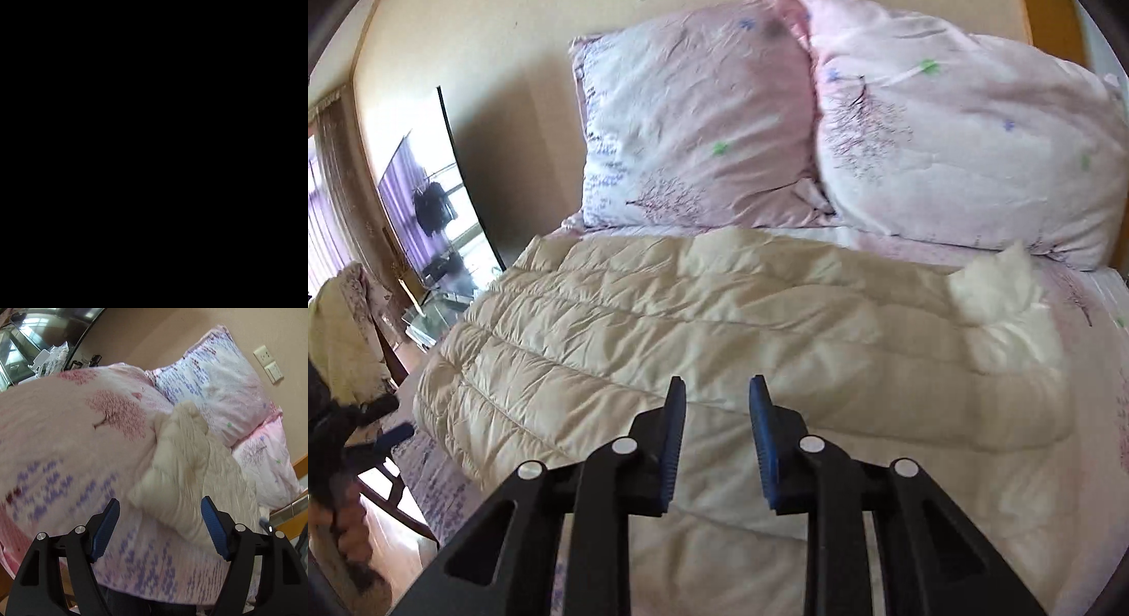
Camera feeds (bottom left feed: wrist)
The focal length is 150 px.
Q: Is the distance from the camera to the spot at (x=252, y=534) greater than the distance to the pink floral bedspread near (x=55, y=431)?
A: nope
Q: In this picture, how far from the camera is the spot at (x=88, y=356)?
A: Close to 51.8 cm.
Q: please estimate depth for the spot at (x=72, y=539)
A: The spot at (x=72, y=539) sits about 6.2 cm away.
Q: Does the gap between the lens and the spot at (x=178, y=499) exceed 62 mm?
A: yep
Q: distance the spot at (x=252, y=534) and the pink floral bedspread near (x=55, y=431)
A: Straight line: 19.0 cm.
